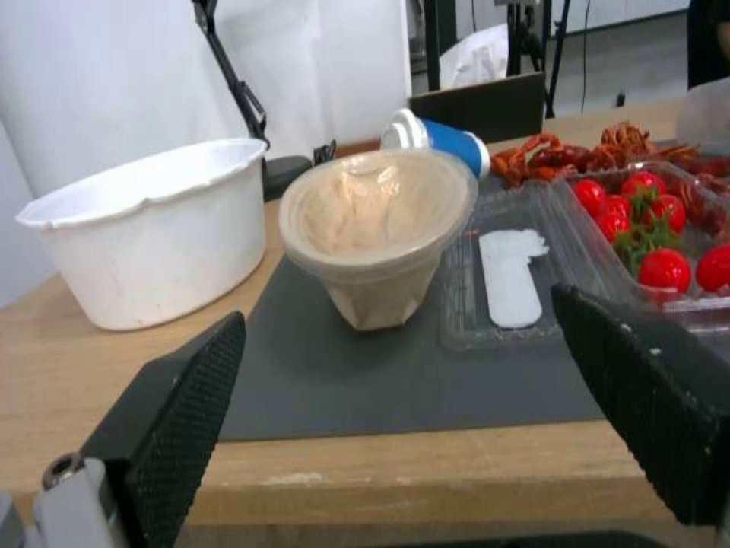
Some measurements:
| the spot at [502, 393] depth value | 21 cm |
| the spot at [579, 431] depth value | 18 cm |
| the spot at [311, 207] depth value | 32 cm |
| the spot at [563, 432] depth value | 18 cm |
